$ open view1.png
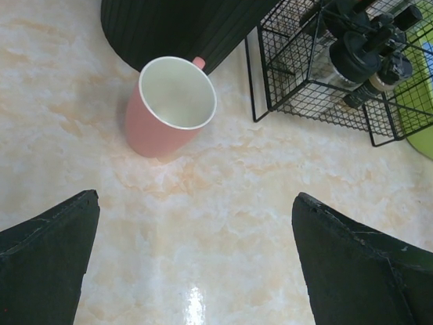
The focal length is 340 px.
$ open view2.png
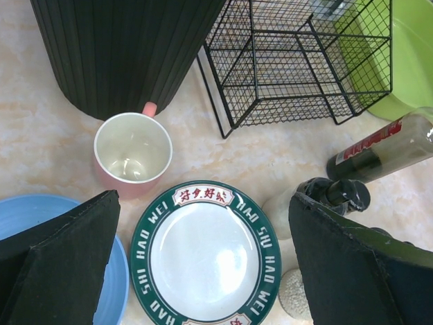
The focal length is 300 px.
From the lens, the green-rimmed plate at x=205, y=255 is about thirty-nine centimetres away.
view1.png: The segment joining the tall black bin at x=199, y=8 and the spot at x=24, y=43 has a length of twenty-two centimetres.
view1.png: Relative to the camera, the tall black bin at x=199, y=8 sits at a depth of thirty-three centimetres.
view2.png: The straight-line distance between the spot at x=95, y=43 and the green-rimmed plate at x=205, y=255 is twenty-eight centimetres.
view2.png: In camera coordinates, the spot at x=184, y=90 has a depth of forty-nine centimetres.
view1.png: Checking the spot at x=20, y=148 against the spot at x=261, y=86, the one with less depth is the spot at x=20, y=148.
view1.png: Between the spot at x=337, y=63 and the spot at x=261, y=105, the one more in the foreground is the spot at x=337, y=63.
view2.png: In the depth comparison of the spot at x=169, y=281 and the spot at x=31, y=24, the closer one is the spot at x=169, y=281.
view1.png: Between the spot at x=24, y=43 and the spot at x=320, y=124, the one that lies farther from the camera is the spot at x=320, y=124.
